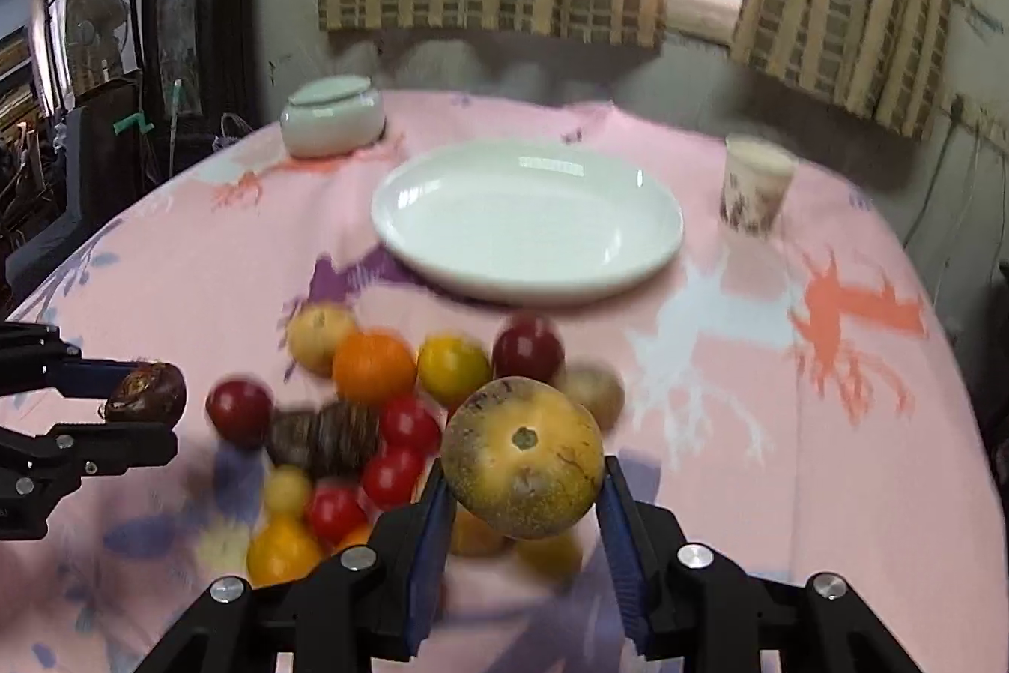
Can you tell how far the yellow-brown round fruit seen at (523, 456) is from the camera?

10.1 centimeters.

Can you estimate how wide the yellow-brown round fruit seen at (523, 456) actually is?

4.0 centimeters.

